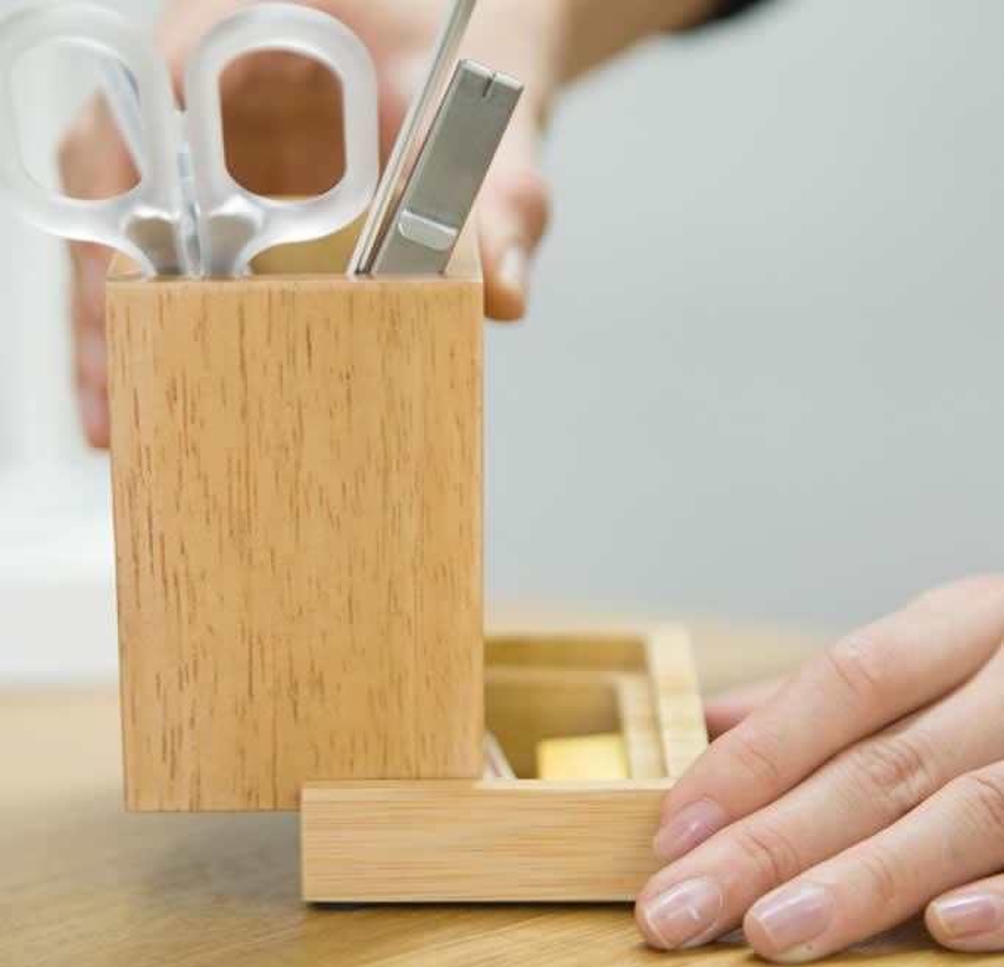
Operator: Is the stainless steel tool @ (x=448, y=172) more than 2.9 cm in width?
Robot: no
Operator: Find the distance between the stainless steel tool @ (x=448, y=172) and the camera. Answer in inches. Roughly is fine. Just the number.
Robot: 15
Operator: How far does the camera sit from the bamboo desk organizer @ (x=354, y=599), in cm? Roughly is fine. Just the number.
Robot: 40
